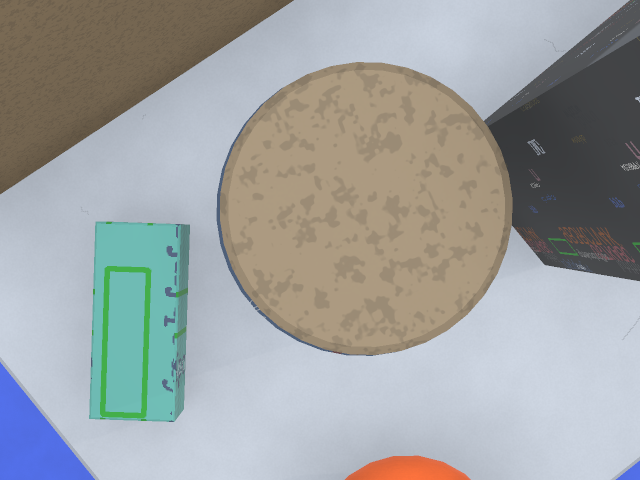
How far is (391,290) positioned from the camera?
0.642 ft

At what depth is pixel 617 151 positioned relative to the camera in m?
0.18

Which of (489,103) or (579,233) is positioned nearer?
(579,233)

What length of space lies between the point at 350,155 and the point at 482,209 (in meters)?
0.03

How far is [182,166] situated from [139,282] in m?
0.05

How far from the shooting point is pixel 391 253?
0.20 meters

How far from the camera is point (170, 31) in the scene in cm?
28.6

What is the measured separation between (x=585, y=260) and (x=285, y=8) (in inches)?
5.78

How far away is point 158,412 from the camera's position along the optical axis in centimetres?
32.3

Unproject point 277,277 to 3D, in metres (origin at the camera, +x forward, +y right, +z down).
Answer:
(0.196, -0.009, 0.008)

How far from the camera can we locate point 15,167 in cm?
32.3

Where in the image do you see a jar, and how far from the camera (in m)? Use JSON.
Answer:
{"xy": [364, 209], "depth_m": 0.195}

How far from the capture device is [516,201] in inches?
12.07

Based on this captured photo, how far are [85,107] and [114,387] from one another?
0.10 m

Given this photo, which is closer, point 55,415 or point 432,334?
point 432,334

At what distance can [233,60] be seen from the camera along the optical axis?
1.132 feet

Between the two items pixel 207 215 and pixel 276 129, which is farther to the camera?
pixel 207 215

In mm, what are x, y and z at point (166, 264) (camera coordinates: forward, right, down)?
(322, -54, 9)
